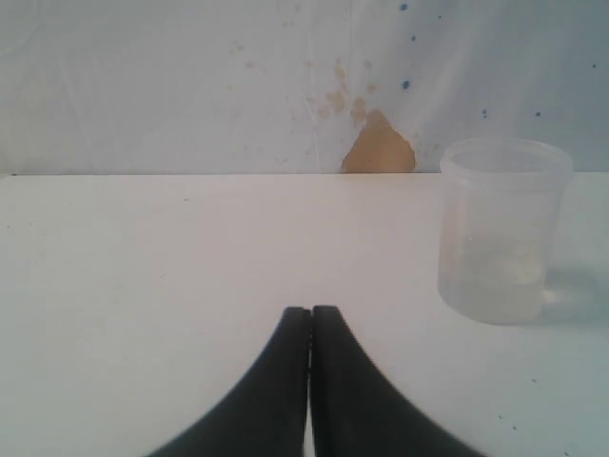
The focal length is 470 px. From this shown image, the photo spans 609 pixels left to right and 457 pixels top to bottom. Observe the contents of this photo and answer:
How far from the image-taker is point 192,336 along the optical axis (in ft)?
1.320

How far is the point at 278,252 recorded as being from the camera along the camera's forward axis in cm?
51.9

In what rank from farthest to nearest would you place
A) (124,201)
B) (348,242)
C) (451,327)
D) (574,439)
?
(124,201)
(348,242)
(451,327)
(574,439)

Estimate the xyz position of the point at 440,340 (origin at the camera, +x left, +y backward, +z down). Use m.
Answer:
(-0.113, -0.389, 0.110)

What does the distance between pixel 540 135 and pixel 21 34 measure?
73.5 centimetres

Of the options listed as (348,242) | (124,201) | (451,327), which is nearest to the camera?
(451,327)

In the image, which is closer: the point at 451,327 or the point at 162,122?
the point at 451,327

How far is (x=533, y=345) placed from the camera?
381 mm

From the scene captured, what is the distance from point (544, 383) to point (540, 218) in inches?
4.76

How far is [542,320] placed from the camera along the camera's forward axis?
0.407m

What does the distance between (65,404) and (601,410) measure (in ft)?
1.234

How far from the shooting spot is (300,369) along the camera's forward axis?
0.279 feet

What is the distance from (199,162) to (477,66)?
421 millimetres

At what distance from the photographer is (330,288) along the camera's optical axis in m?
0.457

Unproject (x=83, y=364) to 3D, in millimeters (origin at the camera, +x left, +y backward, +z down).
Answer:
(175, -377, 125)

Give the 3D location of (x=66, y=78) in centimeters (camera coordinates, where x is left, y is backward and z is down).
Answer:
(33.8, -67.5, -18.4)

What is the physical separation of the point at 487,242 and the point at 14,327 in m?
0.413

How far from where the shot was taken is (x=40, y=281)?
1.594 feet

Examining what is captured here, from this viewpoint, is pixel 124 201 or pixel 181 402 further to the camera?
pixel 124 201

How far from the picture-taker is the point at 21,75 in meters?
0.678

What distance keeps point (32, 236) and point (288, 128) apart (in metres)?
0.361

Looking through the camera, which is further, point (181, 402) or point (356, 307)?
point (356, 307)

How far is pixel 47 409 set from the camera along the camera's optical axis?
0.338 m
